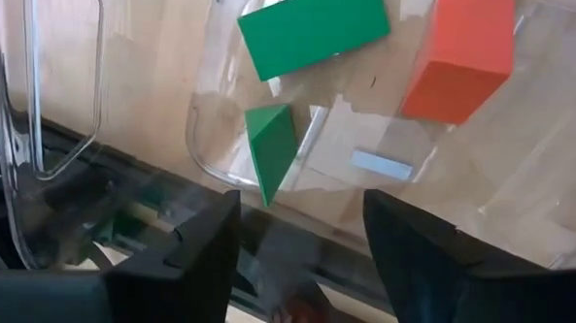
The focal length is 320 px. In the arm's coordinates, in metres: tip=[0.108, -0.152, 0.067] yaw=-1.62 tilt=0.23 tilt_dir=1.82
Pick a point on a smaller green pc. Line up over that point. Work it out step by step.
Smaller green pc: pixel (274, 148)
Where the gripper would land: (318, 127)
Gap right in the picture ≈ -0.018 m
Gap up in the picture ≈ 0.001 m
Picture right, in the arm's axes = (cos(yaw), sin(yaw)) = (cos(-1.62), sin(-1.62)) = (-0.049, -0.999)
Picture up, in the arm's axes = (-sin(yaw), cos(yaw)) = (0.999, -0.049)
Move = gap right × picture right + gap up × picture up = -0.018 × (-0.049, -0.999) + 0.001 × (0.999, -0.049) = (0.002, 0.018) m
Target = tip + move = (0.108, -0.152) + (0.002, 0.018) = (0.110, -0.134) m
Length of the move = √(0.002² + 0.018²) = 0.018 m
Lined up before moving (within 0.02 m)? 0.018 < 0.02, so yes
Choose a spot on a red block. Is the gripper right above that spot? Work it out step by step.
Red block: pixel (459, 53)
Where the gripper would land: (318, 127)
Gap right in the picture ≈ 0.056 m
Gap up in the picture ≈ 0.047 m
Picture right, in the arm's axes = (cos(yaw), sin(yaw)) = (cos(-1.62), sin(-1.62)) = (-0.049, -0.999)
Picture up, in the arm's axes = (-sin(yaw), cos(yaw)) = (0.999, -0.049)
Move = gap right × picture right + gap up × picture up = 0.056 × (-0.049, -0.999) + 0.047 × (0.999, -0.049) = (0.044, -0.058) m
Target = tip + move = (0.108, -0.152) + (0.044, -0.058) = (0.152, -0.210) m
Length of the move = √(0.044² + (-0.058)²) = 0.073 m
Lined up (within 0.02 m)? 0.073 ≥ 0.02, so no
